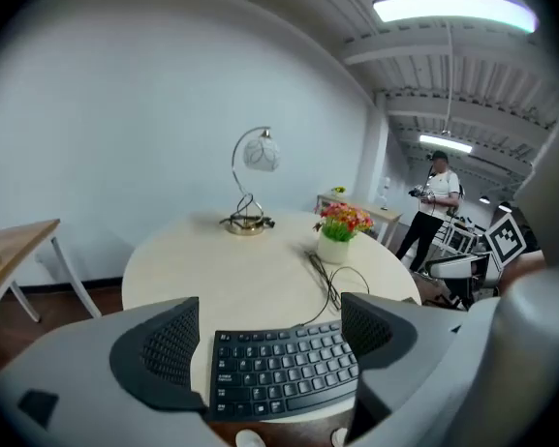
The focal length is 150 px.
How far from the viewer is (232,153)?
1124mm

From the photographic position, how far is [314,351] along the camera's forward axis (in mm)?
167

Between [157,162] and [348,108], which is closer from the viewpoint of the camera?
[157,162]

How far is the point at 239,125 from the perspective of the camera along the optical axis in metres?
1.06

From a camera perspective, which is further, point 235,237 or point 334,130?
point 334,130

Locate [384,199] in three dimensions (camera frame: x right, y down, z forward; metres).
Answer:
(2.495, -0.568, 3.057)

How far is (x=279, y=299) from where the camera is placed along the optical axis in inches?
11.01

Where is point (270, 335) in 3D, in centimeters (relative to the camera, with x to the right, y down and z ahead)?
(-1.2, 16.7, 18.7)

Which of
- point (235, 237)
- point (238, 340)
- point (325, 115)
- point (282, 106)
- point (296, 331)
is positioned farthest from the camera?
point (325, 115)

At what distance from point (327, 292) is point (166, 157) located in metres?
1.22

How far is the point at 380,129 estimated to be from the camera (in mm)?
2237

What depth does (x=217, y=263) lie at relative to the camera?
1.161ft

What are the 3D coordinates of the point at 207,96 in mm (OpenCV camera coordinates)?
(-525, -951, 812)

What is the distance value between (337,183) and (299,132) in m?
1.14

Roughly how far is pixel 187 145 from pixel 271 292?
1.14 meters

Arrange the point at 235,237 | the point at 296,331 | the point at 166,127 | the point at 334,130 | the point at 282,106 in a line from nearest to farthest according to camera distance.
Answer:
the point at 296,331 < the point at 235,237 < the point at 166,127 < the point at 282,106 < the point at 334,130

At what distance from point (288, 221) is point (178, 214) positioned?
35.58 inches

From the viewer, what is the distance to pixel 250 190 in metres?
1.37

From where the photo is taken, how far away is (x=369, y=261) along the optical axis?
45.9 cm

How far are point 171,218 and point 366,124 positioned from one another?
3439 mm

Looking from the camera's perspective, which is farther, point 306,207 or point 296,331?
point 306,207

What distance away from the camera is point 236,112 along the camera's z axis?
1001mm

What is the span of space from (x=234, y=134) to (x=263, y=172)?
1.459 ft
